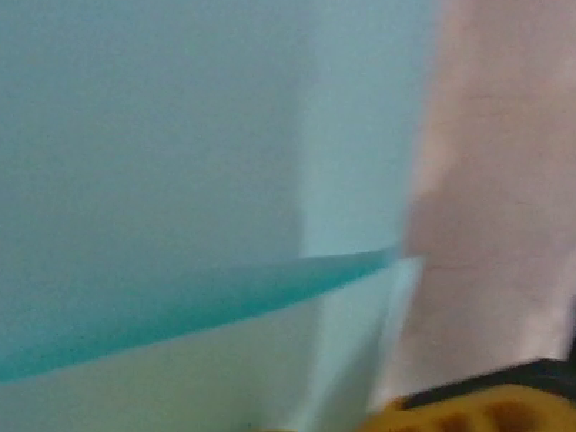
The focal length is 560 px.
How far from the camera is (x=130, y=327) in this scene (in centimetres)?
7.9

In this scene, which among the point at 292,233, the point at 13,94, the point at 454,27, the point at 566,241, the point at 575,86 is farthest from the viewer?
the point at 566,241

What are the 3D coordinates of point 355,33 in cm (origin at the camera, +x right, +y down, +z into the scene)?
(1.2, -3.2, 10.2)

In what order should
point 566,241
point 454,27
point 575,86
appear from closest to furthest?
point 454,27 → point 575,86 → point 566,241

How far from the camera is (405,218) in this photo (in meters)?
0.13

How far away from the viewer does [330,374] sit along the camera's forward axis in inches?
4.48

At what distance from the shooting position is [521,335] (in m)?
0.19

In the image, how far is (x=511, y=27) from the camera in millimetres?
141

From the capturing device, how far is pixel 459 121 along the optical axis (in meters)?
0.13

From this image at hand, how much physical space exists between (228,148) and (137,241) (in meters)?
0.02

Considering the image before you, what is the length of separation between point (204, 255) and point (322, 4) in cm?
4.6

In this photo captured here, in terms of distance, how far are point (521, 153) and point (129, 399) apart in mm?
128

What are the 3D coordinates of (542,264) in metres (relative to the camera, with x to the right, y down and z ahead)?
(0.086, 0.017, 0.191)

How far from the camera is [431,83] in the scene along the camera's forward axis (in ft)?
0.40

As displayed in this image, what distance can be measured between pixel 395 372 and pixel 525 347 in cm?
8.3

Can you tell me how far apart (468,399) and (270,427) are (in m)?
0.05

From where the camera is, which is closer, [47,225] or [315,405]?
[47,225]

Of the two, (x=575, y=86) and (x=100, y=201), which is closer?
(x=100, y=201)

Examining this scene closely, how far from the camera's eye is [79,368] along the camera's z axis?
7.3 cm

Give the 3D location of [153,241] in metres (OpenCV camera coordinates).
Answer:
(-0.019, 0.004, 0.080)

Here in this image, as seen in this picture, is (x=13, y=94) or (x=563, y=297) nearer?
(x=13, y=94)

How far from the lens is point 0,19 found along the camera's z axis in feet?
0.20
